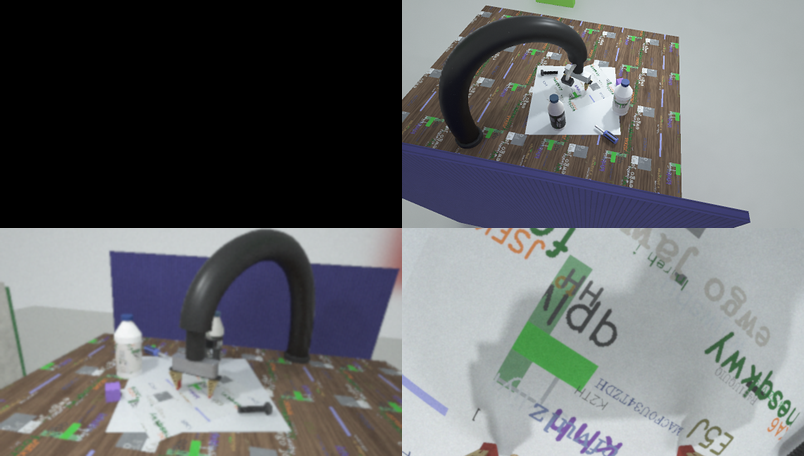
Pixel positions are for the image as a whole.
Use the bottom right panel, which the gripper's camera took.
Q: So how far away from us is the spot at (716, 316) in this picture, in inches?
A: 4.1 inches
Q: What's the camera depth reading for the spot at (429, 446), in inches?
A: 4.3 inches
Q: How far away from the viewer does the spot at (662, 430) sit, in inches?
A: 4.5 inches
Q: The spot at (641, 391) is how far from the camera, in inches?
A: 4.3 inches
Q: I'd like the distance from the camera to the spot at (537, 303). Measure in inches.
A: 3.8 inches
